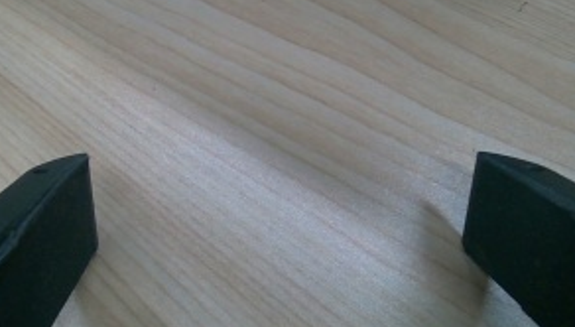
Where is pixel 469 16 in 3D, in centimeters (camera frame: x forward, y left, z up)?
(14.5, -5.9, 4.8)

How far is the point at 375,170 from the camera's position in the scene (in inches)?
4.61

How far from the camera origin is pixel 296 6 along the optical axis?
0.460 ft

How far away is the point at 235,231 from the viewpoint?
0.106 metres

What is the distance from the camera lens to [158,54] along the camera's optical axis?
0.416 ft

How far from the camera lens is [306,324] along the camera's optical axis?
0.099 m

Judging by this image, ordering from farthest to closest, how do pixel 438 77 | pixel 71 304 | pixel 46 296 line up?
pixel 438 77
pixel 71 304
pixel 46 296

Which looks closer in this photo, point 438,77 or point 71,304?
point 71,304

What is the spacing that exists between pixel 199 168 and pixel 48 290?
2.05 inches

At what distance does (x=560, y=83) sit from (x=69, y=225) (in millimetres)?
140

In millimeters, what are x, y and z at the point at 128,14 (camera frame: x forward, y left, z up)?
(132, 52, 48)

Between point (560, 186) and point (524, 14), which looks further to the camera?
point (524, 14)

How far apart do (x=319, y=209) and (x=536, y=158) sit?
0.203ft

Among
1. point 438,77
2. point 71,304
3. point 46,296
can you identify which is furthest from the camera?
point 438,77

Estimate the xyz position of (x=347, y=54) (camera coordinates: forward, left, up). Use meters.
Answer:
(0.134, -0.018, 0.034)

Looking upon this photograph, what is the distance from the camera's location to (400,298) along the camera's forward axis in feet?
0.340

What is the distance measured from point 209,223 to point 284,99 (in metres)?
0.042

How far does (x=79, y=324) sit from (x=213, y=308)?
0.030m

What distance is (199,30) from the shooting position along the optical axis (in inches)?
5.20

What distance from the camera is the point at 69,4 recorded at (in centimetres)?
13.2

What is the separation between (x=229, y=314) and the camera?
3.84 inches

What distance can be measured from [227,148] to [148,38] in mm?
46

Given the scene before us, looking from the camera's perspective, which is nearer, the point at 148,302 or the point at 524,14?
the point at 148,302
